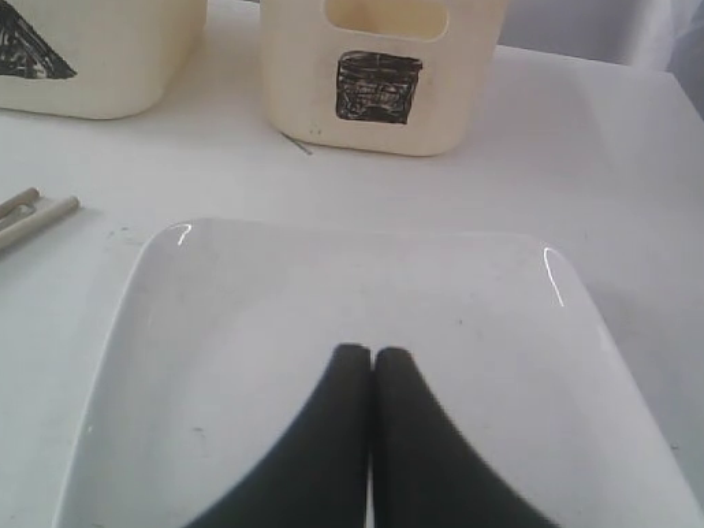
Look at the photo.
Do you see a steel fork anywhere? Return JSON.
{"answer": false}
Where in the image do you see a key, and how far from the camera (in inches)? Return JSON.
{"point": null, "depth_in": null}
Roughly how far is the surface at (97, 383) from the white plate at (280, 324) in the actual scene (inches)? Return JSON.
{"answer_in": 3.6}
